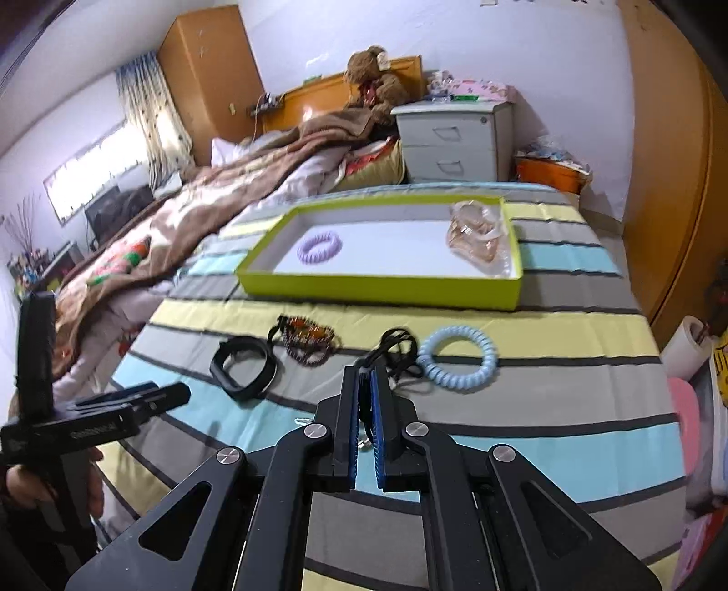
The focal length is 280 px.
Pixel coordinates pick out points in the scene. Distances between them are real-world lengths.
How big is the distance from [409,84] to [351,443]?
1528 millimetres

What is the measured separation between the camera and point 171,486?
0.145 metres

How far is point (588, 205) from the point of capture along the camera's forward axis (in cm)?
98.1

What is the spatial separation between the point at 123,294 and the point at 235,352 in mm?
525

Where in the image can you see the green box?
(380, 291)

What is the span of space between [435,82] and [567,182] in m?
0.746

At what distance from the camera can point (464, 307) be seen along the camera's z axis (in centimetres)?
21.8

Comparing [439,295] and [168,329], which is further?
[168,329]

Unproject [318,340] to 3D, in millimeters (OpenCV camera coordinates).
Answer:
(-35, 28, 218)

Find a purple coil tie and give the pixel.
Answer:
[319,247]

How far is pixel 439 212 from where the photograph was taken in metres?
0.316

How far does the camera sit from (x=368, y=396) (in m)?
0.101

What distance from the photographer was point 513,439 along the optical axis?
135 mm

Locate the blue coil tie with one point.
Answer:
(457, 363)

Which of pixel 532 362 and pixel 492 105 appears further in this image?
pixel 492 105

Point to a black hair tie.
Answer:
[396,352]

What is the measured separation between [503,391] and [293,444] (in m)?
0.146

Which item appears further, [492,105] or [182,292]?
[492,105]

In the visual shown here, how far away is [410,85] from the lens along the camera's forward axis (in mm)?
1060

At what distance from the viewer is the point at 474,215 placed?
0.842 feet

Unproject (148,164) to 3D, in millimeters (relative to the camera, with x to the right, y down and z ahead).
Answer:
(-1999, -1314, 1797)
